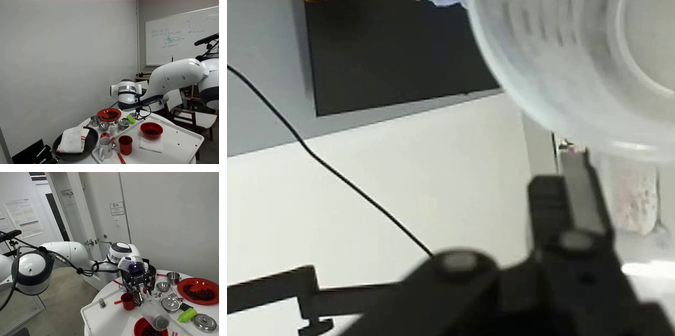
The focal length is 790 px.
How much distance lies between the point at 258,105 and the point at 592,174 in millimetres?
2169

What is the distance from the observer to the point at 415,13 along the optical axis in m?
2.410

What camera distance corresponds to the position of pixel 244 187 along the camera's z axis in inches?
89.34

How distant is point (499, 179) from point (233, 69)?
1.042 metres

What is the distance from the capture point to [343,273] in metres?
2.507

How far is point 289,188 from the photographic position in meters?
2.352

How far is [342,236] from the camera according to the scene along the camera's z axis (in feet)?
8.160

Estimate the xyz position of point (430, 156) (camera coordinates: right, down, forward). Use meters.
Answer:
(-0.066, -0.041, 2.621)

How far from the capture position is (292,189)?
235.8 centimetres

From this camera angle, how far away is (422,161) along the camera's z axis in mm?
2607

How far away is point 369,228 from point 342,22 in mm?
667

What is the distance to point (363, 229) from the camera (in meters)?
2.527

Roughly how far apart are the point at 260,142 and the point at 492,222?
920mm

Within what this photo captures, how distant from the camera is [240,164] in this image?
2.253 meters

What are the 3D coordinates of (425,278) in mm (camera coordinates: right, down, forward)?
(-4, 16, 119)

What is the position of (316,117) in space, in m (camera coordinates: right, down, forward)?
(-0.392, -0.152, 2.353)

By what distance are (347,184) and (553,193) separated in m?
2.309

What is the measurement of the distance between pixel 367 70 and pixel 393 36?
134mm
